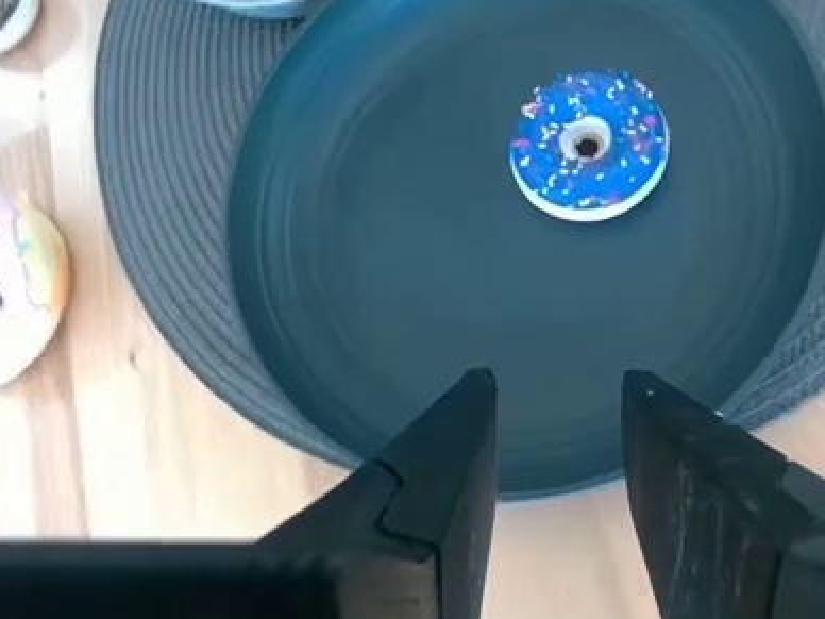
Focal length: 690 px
hand lateral shift for the blue sprinkled mini donut at pixel (590,143)	17 millimeters to the right
lateral move to align with the dark plate at pixel (375,192)	57 millimeters to the left
gripper advance to level with the blue sprinkled mini donut at pixel (590,143)	122 millimeters
